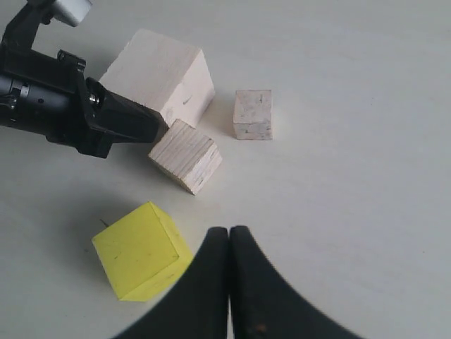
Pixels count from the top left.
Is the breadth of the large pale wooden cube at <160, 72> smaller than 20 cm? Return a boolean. True
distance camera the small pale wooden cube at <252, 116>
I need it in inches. 13.9
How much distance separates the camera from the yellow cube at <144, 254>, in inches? 11.6
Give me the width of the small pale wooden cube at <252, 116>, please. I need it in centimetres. 3.8
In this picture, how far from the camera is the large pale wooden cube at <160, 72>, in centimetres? 34.4
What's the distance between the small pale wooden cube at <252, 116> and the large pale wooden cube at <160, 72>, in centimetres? 10.2
